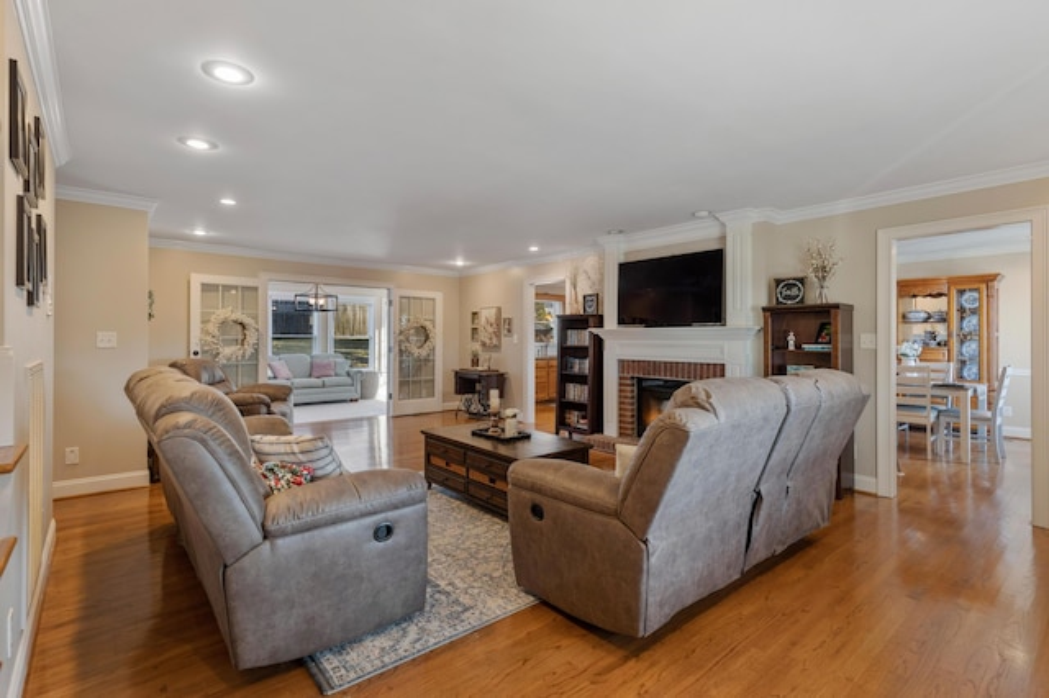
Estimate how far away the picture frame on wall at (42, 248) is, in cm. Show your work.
Opposite edges: (41, 215), (42, 283)
Real size ≈ 31.7 cm
Apparent size = √((42 - 41)² + (283 - 215)²) = 68 px
Focal length ≈ 540 px
Depth = focal length · real size / apparent size = 540 · 31.7 / 68 = 251.7 cm
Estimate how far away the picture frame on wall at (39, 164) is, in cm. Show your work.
Opposite edges: (39, 116), (38, 203)
Real size ≈ 40.2 cm
Apparent size = √((39 - 38)² + (203 - 116)²) = 87 px
Depth = focal length · real size / apparent size = 540 · 40.2 / 87 = 249.5 cm
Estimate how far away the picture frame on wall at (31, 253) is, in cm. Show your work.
Opposite edges: (31, 213), (32, 306)
Real size ≈ 37.7 cm
Apparent size = √((32 - 31)² + (306 - 213)²) = 93 px
Depth = focal length · real size / apparent size = 540 · 37.7 / 93 = 218.9 cm
